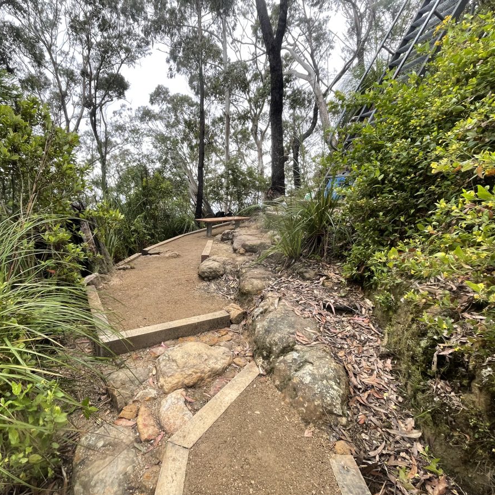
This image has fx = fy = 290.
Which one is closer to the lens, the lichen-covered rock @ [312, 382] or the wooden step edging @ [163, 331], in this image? That would be the lichen-covered rock.
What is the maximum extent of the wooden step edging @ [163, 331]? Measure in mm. It measures roughly 1234 millimeters.
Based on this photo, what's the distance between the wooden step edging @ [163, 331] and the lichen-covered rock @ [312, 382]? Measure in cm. 138.4 centimeters
